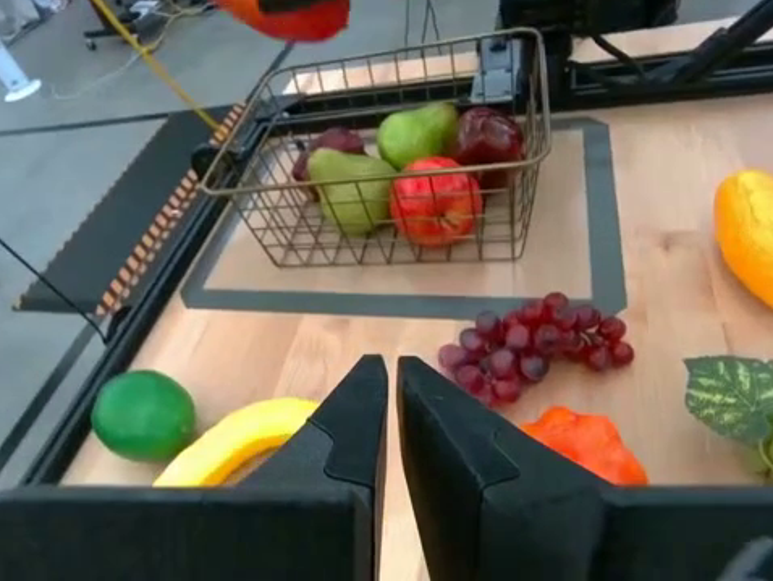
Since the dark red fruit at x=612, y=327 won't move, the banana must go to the right in the image to meet it.
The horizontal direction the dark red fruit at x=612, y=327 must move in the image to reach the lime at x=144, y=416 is left.
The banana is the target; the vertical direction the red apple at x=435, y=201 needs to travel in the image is down.
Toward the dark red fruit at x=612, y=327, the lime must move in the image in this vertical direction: up.
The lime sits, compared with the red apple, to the left in the photo.
